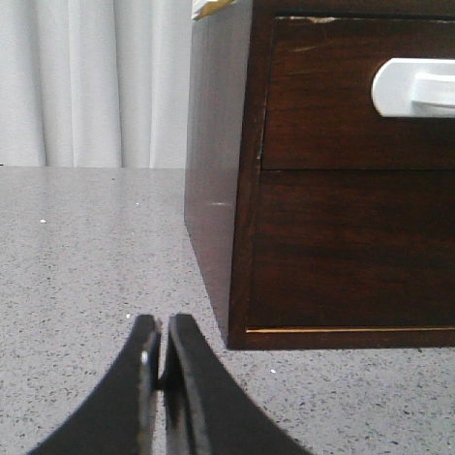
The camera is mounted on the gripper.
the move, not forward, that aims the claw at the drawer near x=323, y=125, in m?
0.089 metres to the right, then 0.025 metres up
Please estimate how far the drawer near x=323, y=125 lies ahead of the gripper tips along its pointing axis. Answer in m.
0.162 metres
